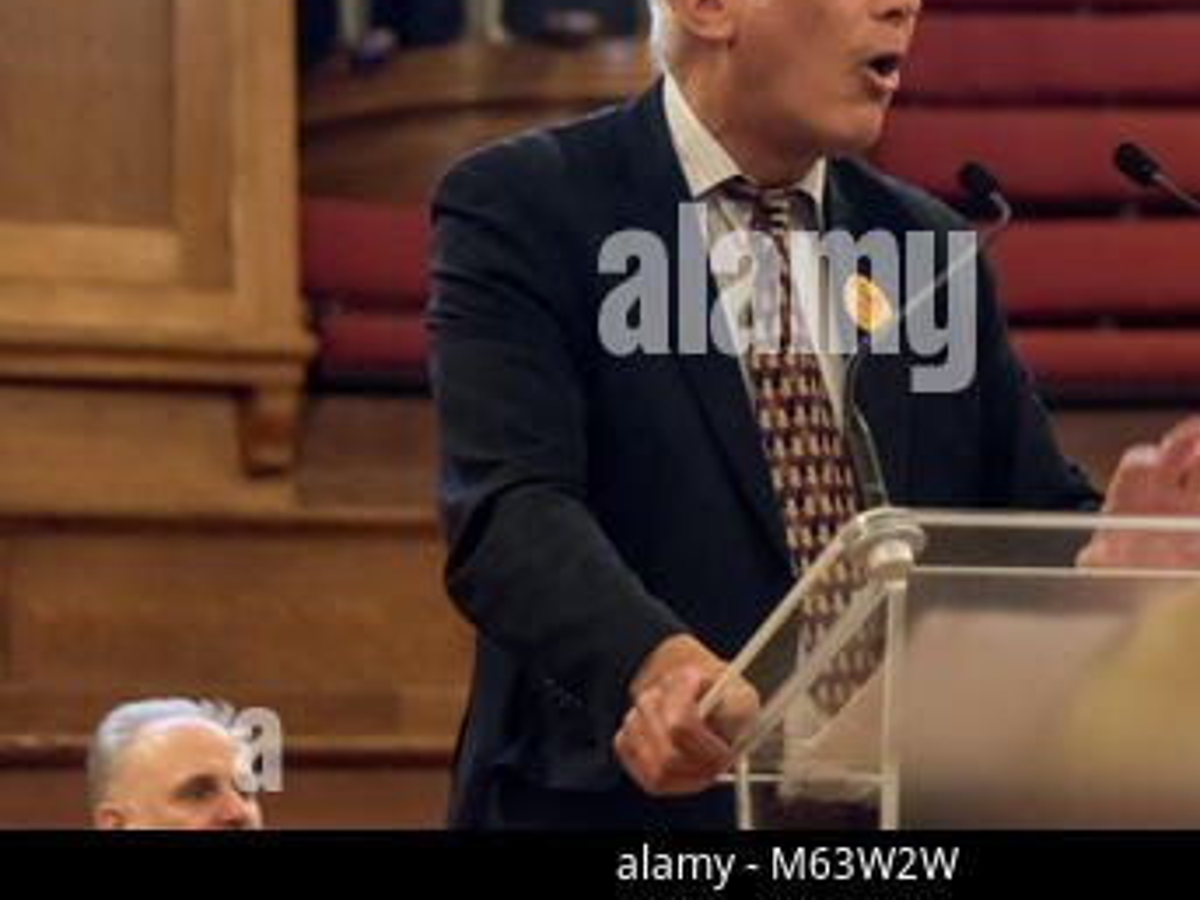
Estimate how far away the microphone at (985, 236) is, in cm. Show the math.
Edge pixels: (997, 178), (860, 490)
Real span across the view ≈ 21.9 cm
Span in the image = √((997 − 860)² + (490 − 178)²) = 341 px
Focal length ≈ 9440 px
Depth = focal length × real span ÷ span in the image = 9440 × 21.9 ÷ 341 = 606.3 cm
